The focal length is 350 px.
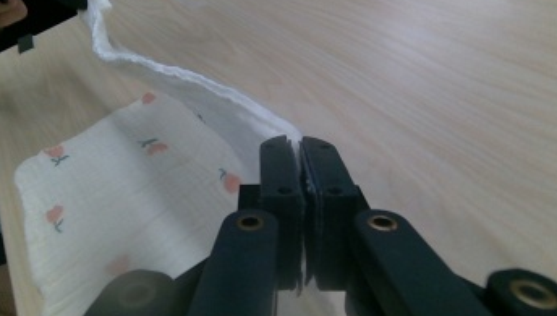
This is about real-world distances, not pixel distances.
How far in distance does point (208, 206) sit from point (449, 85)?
0.215 meters

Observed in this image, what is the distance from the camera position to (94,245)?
24.8 centimetres

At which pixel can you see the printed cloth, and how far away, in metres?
(131, 193), 0.272 metres

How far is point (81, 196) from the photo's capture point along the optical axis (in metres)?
0.278

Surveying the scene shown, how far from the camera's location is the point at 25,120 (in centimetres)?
35.7

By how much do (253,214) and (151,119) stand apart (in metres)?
0.281

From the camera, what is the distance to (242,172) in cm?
26.8

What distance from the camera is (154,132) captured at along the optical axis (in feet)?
1.022

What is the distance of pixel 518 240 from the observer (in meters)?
0.207

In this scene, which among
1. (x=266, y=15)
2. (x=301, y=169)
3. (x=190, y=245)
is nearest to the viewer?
(x=301, y=169)

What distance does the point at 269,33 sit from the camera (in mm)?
379

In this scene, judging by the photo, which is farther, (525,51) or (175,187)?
(525,51)

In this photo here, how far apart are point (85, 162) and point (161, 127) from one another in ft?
0.238

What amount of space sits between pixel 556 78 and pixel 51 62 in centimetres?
52.7

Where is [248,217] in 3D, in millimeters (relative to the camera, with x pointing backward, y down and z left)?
(-71, 12, 6)

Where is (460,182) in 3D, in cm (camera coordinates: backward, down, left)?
(-23.5, 1.6, -11.8)

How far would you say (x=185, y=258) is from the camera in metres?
0.231

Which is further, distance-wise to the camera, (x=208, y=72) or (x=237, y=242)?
(x=208, y=72)
